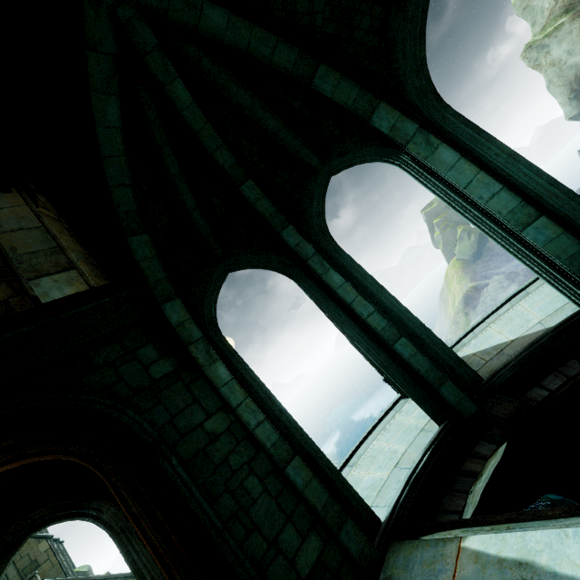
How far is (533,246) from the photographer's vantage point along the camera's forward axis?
5.24 m

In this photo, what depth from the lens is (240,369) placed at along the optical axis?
5711 millimetres

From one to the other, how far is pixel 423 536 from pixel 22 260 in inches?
296

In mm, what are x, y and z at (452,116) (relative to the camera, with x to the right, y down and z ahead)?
(3006, -3207, 5359)

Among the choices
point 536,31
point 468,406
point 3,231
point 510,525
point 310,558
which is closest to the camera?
point 510,525

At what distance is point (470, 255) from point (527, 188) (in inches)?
2637

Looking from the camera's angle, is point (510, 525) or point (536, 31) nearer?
point (510, 525)

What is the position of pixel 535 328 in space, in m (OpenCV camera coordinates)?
(5.35, 0.84, 6.33)

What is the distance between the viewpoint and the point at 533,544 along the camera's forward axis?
2.98 m

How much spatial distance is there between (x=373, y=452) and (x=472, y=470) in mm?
2935

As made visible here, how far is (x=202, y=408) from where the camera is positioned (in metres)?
4.77

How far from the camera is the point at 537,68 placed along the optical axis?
36.0m

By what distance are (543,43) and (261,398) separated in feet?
172

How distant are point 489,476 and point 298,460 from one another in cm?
311

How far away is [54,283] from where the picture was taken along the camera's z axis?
4.51 metres

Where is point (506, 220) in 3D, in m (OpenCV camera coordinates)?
(3.89, -1.25, 5.22)

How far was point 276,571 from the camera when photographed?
386cm

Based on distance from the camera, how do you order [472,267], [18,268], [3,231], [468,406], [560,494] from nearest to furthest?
1. [18,268]
2. [3,231]
3. [468,406]
4. [560,494]
5. [472,267]

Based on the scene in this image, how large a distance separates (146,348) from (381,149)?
619 centimetres

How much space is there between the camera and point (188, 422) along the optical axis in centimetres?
454

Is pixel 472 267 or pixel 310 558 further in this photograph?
pixel 472 267

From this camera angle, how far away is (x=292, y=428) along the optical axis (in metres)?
5.45

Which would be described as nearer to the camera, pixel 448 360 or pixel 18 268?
pixel 18 268
